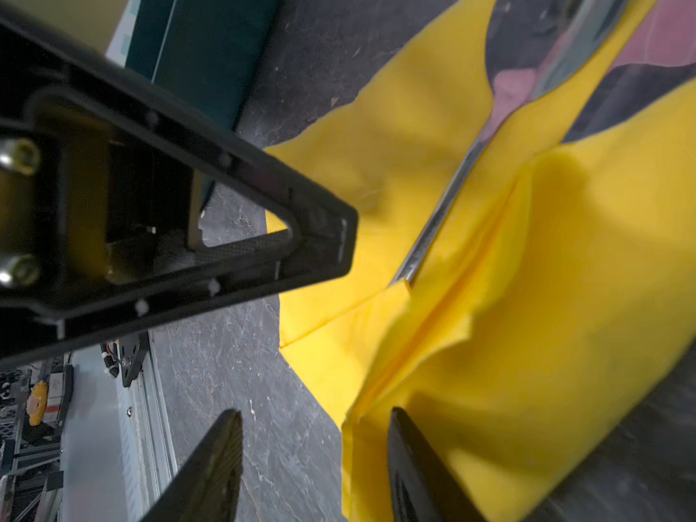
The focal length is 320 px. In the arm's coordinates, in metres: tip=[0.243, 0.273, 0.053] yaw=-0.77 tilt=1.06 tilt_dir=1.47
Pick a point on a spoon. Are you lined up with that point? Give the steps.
Spoon: at (534, 12)
Going straight down, the gripper lands at: (361, 420)
Error right in the picture ≈ 0.070 m
Error up in the picture ≈ 0.111 m
Picture right, in the arm's axes = (cos(yaw), sin(yaw)) = (cos(-0.77), sin(-0.77)) = (0.718, -0.696)
Picture up, in the arm's axes = (-sin(yaw), cos(yaw)) = (0.696, 0.718)
Move = error right × picture right + error up × picture up = 0.070 × (0.718, -0.696) + 0.111 × (0.696, 0.718) = (0.128, 0.031) m
Target = tip + move = (0.243, 0.273) + (0.128, 0.031) = (0.371, 0.304) m
Length of the move = √(0.128² + 0.031²) = 0.132 m
Lined up (within 0.02 m)? 0.132 ≥ 0.02, so no
